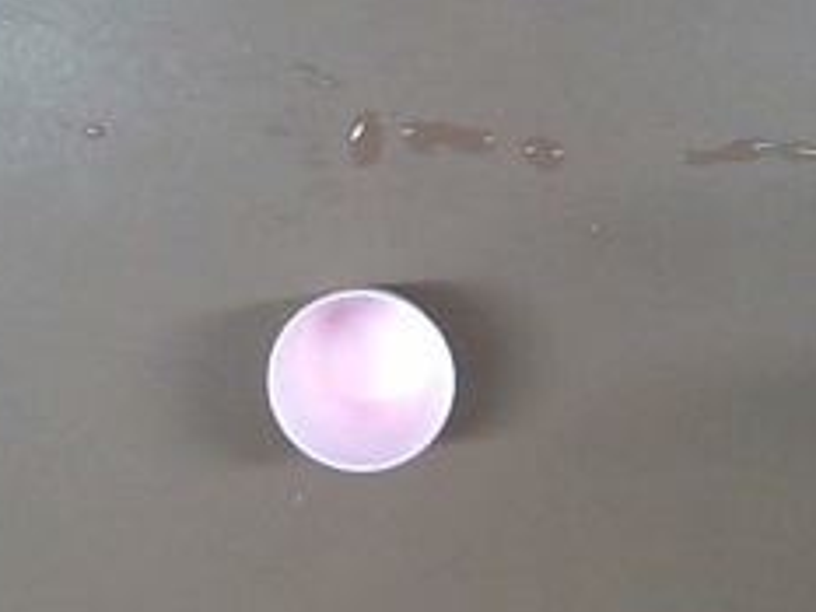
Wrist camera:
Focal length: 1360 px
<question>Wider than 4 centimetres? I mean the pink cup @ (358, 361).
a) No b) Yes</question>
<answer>b) Yes</answer>
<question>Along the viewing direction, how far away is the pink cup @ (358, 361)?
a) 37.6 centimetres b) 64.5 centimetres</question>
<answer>b) 64.5 centimetres</answer>
